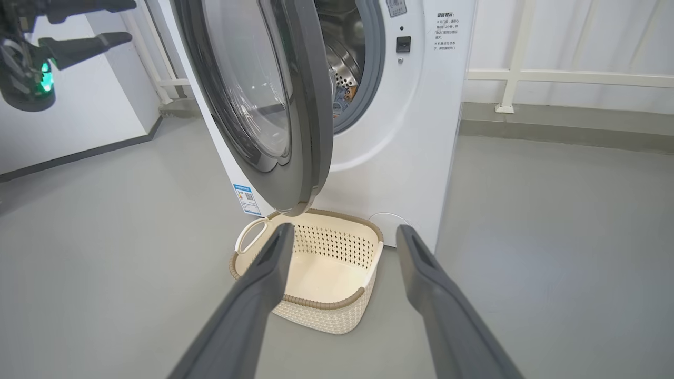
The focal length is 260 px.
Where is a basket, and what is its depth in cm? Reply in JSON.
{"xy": [338, 245], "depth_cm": 59.9}
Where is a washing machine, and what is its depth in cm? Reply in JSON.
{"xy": [317, 117], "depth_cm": 23.7}
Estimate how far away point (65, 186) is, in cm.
114.6
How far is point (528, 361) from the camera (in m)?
0.404
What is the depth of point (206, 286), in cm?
60.4
